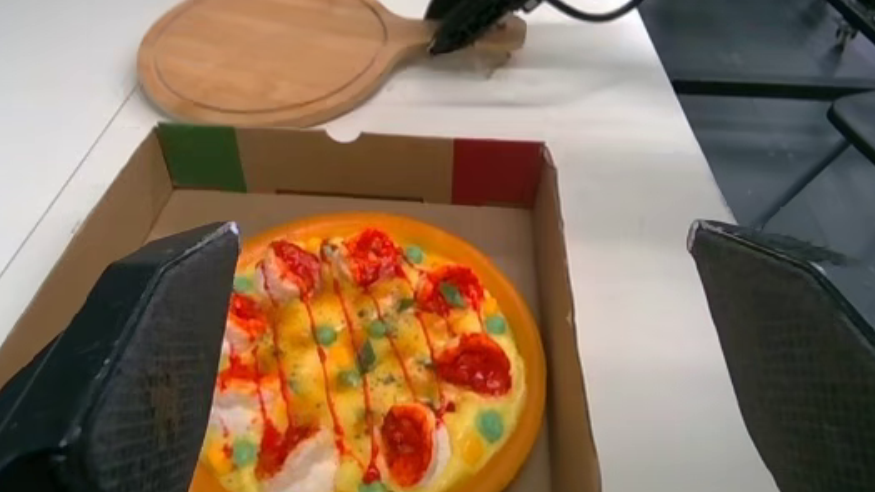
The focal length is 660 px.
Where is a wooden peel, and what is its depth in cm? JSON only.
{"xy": [264, 50], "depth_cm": 52.3}
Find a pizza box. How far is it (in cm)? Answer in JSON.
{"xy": [490, 192], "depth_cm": 38.6}
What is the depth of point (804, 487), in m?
0.07
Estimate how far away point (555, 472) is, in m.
0.26
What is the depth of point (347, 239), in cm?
33.7
